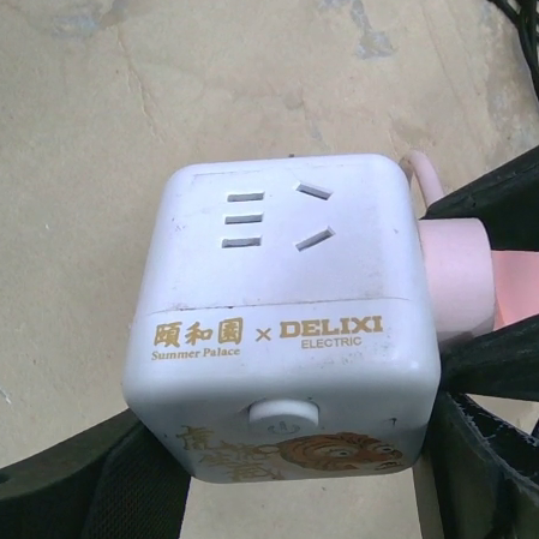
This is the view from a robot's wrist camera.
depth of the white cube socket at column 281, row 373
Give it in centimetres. ~8.5 centimetres.
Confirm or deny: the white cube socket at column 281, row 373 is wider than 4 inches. No.
